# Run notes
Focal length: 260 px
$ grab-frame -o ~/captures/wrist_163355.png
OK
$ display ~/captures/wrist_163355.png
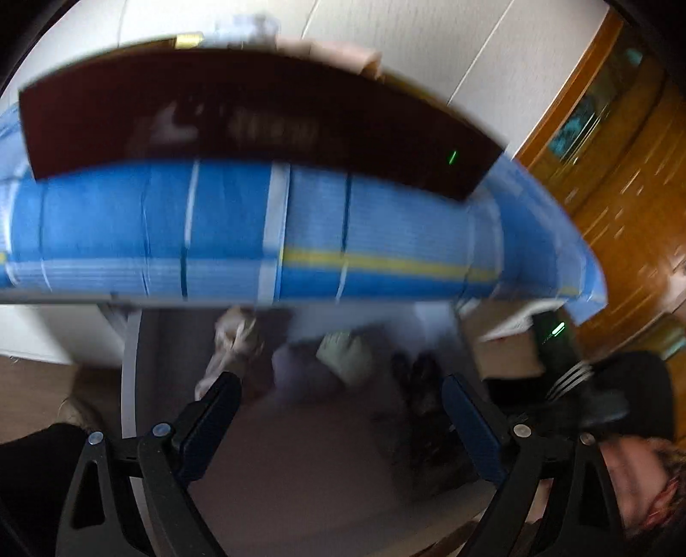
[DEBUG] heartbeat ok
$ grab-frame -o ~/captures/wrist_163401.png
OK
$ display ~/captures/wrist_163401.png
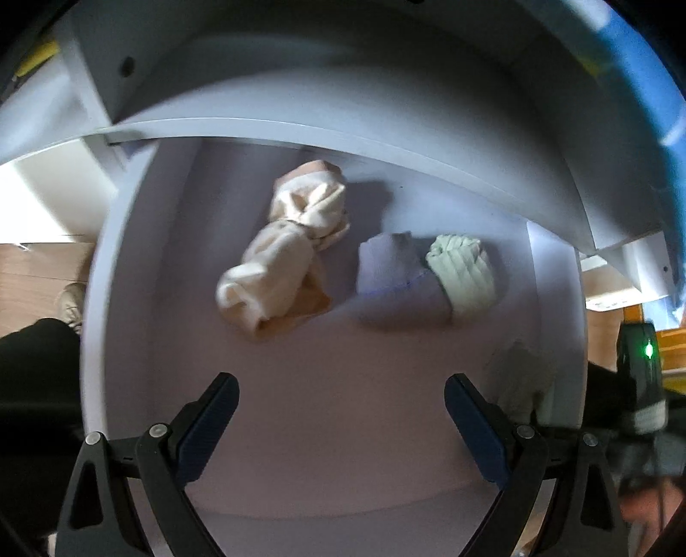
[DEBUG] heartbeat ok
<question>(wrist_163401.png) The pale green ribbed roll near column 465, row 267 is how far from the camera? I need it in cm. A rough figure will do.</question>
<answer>roughly 20 centimeters</answer>
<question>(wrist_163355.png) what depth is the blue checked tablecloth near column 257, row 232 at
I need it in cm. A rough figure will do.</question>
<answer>roughly 12 centimeters</answer>
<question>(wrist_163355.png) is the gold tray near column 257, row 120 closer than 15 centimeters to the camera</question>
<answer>yep</answer>
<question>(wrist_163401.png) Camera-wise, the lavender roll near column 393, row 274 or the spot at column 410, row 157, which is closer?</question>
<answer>the spot at column 410, row 157</answer>
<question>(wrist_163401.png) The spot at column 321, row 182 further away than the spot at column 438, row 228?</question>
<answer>nope</answer>
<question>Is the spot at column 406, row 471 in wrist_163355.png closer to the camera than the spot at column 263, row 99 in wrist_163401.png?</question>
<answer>nope</answer>
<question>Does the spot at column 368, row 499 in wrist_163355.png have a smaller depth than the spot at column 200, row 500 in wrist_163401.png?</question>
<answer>nope</answer>
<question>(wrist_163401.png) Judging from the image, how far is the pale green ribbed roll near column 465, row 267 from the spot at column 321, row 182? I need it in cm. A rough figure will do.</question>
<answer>roughly 13 centimeters</answer>
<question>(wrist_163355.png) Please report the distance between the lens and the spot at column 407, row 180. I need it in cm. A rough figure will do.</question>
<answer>roughly 14 centimeters</answer>
